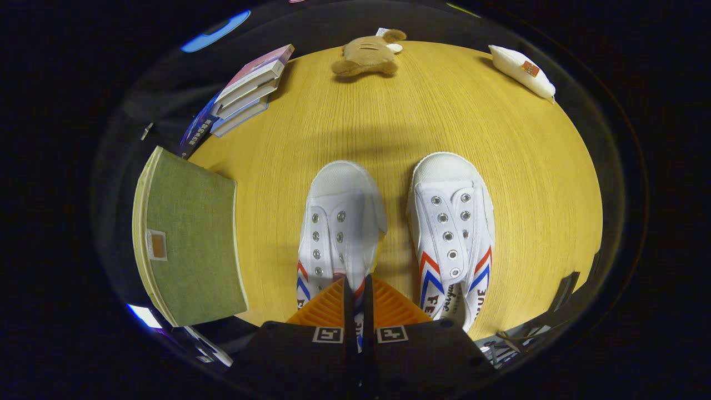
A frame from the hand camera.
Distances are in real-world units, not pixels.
[INFO] point <353, 265>–point <480, 186> distance: 0.141 metres
[INFO] point <467, 276> camera range: 0.127 metres
[INFO] point <321, 230> depth value: 0.159 metres
[INFO] point-to-point distance point <467, 276>–point <328, 301>: 0.116 metres
[INFO] viewer distance to point <440, 109>: 0.212 metres
[INFO] point <378, 309> distance to camera: 0.091 metres
[INFO] closest between point <328, 301> and point <480, 186>: point <328, 301>
